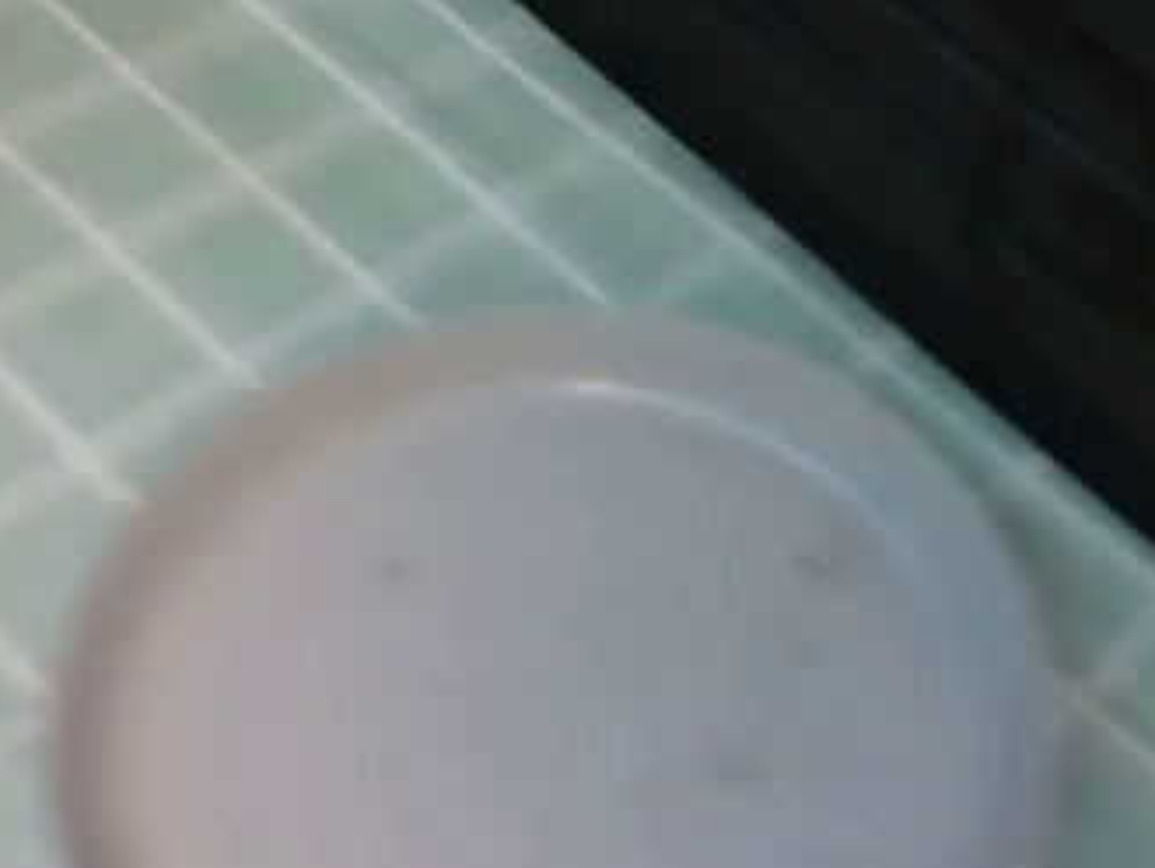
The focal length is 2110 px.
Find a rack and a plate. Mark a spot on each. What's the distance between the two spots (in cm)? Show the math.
Rack: pixel (1097, 211), depth ~ 51.8 cm
Plate: pixel (554, 701), depth ~ 43.5 cm
Gap in the image plane ~ 16.4 cm
Depth gap = 51.8 - 43.5 = 8.3 cm
Distance = sqrt(gap in the image plane**2 + depth gap**2) = sqrt(16.4**2 + 8.3**2) = 18.4 cm
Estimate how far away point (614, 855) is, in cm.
41.5
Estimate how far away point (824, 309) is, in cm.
51.8
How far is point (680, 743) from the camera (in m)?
0.433
